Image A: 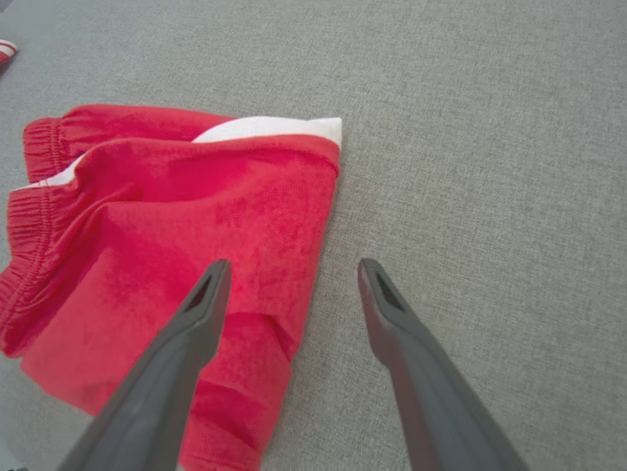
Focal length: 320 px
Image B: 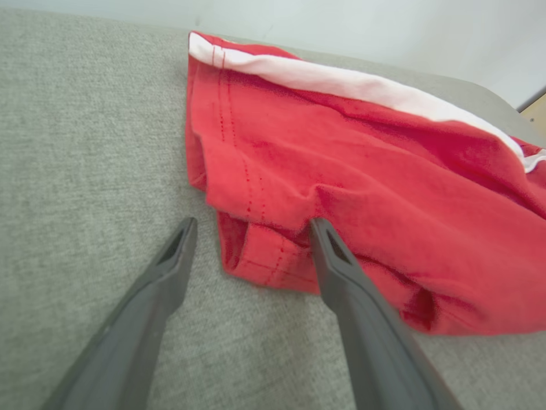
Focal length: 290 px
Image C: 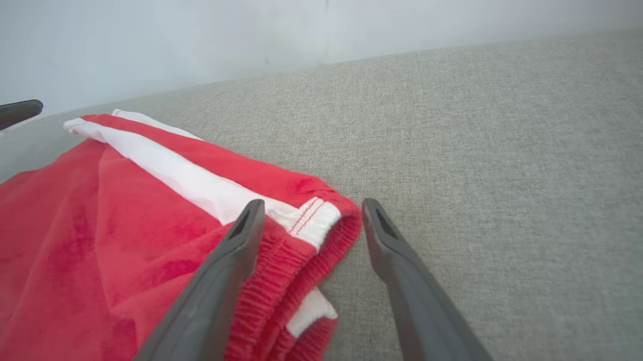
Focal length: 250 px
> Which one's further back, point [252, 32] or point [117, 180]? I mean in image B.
point [252, 32]
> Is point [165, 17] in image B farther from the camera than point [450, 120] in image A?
yes
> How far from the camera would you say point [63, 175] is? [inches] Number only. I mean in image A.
6
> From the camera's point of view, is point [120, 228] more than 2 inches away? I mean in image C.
yes
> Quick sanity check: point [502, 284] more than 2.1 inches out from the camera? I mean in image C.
yes
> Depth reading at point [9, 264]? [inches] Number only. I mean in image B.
3
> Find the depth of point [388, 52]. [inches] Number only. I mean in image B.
22
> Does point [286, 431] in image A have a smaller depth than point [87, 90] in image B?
no
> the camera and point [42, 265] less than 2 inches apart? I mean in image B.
no
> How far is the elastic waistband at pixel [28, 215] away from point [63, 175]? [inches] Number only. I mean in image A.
1
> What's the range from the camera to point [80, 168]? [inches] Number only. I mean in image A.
6
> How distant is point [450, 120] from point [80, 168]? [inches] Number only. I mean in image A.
7
